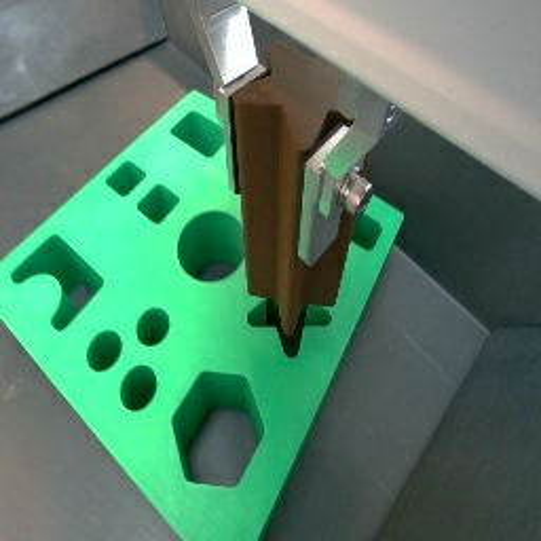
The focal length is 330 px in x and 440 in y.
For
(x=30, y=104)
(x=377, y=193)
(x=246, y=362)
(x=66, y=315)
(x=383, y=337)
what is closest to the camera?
(x=246, y=362)

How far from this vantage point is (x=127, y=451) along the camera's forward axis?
0.183m

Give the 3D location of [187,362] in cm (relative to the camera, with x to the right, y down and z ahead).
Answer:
(-4.9, 4.3, 20.7)

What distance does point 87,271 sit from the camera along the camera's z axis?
252 millimetres

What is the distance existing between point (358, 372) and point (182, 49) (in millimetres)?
407

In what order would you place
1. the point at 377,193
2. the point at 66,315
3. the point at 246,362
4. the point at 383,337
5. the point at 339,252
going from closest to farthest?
the point at 339,252 < the point at 246,362 < the point at 66,315 < the point at 383,337 < the point at 377,193

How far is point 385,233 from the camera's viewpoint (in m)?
0.259

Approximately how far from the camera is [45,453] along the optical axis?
228mm

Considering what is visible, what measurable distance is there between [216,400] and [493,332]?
229 millimetres

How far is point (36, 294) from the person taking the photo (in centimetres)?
22.7

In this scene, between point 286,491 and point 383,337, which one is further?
point 383,337

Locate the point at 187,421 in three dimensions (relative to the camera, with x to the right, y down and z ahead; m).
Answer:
(-0.050, 0.074, 0.213)

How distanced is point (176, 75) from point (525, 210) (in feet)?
1.333

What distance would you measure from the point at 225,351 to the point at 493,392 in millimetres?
190

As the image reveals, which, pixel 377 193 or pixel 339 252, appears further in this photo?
pixel 377 193

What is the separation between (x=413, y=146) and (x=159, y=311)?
0.751 ft

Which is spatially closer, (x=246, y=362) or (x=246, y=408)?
(x=246, y=362)

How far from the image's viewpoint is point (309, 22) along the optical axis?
0.273 ft

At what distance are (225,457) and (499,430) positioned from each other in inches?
7.13

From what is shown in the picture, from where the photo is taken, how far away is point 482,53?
6.0 cm

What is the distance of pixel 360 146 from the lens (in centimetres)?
10.4

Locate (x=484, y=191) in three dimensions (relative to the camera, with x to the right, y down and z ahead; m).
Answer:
(0.168, -0.045, 0.249)

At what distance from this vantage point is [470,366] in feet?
0.864
